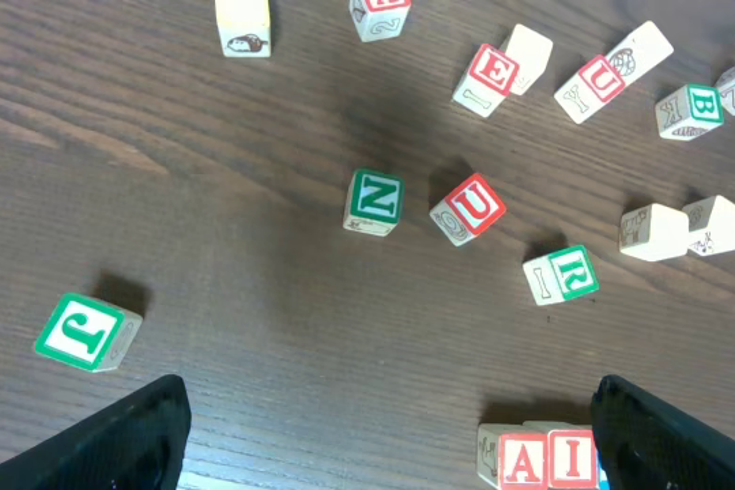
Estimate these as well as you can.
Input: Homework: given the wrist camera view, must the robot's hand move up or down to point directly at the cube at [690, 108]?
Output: up
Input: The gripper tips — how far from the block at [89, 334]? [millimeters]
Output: 180
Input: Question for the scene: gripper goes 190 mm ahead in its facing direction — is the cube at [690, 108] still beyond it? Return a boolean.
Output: True
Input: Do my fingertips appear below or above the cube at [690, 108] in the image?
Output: Below
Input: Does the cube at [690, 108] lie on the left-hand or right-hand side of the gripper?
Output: right
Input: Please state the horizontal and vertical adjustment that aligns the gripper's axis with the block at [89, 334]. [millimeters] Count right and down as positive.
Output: [-141, 57]
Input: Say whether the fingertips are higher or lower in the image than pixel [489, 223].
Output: Lower
